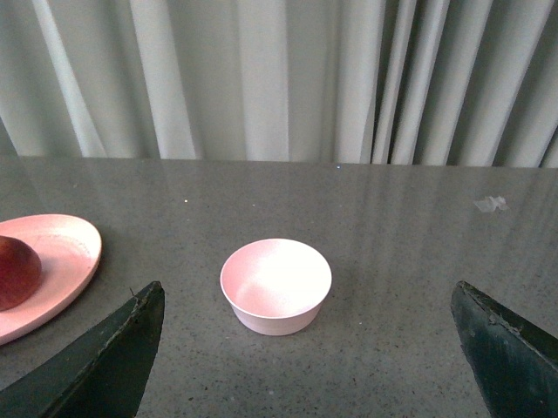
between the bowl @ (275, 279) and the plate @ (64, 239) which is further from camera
the plate

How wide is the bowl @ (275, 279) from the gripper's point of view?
approximately 112 mm

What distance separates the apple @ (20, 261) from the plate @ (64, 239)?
approximately 97 mm

